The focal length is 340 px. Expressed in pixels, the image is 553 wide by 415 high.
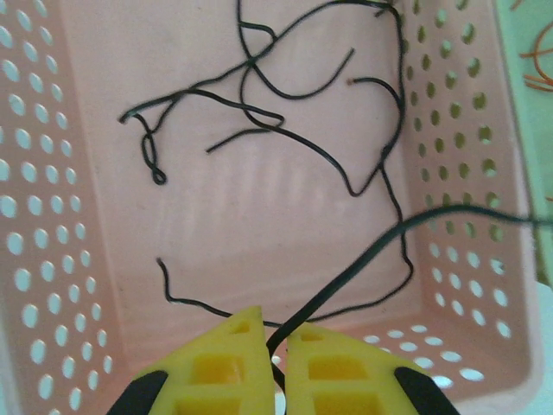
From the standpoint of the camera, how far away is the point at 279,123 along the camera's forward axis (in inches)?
8.02

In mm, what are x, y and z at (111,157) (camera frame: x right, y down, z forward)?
(-97, -29, 197)

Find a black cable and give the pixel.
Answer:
(345, 276)

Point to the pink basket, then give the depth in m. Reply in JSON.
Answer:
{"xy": [53, 215], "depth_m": 0.162}

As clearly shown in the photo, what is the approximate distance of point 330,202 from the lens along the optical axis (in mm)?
209

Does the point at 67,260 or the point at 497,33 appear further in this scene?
the point at 67,260

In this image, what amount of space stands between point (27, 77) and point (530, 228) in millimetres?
234

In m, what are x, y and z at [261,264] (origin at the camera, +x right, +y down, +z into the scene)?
(-0.010, 0.035, 0.207)

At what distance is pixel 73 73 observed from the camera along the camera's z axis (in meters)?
0.195

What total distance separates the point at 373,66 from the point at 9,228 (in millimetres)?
205

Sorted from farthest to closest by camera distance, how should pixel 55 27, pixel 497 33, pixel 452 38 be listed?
pixel 55 27
pixel 452 38
pixel 497 33

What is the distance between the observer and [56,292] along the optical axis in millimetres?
152

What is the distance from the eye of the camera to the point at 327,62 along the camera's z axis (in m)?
0.206

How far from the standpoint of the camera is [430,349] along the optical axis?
17.6 centimetres

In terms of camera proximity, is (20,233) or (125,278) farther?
(125,278)

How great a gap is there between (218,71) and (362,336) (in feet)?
0.590

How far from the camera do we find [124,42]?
0.196 meters

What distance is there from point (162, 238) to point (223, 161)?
5.8 cm

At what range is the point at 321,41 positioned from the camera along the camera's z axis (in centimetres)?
20.5
